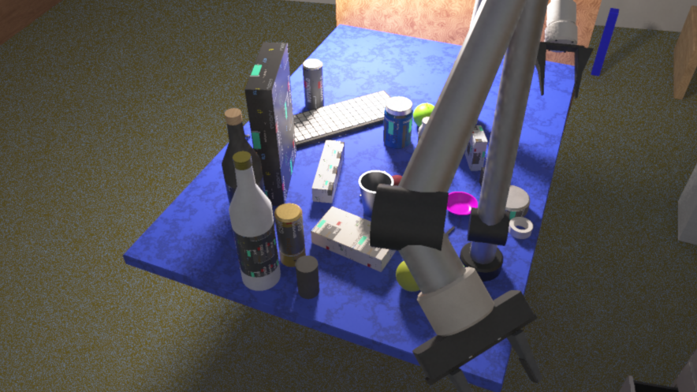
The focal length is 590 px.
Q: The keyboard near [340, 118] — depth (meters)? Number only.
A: 1.55
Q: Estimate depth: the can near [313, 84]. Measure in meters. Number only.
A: 1.54
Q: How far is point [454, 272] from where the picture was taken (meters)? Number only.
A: 0.56
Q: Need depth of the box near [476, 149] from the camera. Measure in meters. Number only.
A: 1.36
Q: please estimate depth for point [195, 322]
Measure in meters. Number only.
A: 2.19
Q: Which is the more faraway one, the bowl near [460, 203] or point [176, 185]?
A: point [176, 185]
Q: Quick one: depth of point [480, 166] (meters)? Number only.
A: 1.40
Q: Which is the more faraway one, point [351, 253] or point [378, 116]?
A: point [378, 116]
